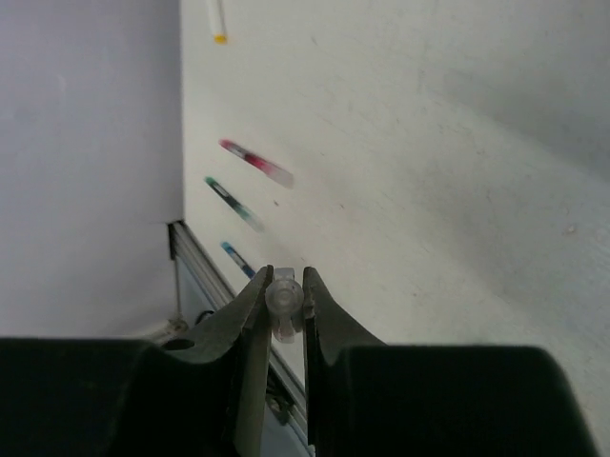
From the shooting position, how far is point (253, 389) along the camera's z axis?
0.283ft

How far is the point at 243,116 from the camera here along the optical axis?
41.6 centimetres

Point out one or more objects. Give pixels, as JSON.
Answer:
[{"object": "clear pen cap", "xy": [283, 303]}]

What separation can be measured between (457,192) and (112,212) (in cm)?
59.6

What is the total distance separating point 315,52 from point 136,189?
0.47 meters

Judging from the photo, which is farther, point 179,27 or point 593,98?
point 179,27

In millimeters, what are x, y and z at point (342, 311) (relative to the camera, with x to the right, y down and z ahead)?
(10, 21, 99)

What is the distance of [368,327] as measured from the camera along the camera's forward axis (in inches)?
13.40

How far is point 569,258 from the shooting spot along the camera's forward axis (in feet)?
0.63

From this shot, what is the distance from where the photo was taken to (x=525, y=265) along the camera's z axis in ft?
0.69

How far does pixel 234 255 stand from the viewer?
0.53 meters

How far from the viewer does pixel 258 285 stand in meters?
0.12

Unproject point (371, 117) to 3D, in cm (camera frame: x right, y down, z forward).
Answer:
(4.8, -8.5, 27.1)

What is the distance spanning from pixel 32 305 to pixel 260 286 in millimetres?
712

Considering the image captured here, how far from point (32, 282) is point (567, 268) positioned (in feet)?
2.43

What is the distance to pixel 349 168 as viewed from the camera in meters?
0.30

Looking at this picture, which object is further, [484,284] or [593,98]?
[484,284]

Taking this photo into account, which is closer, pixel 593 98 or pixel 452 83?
pixel 593 98
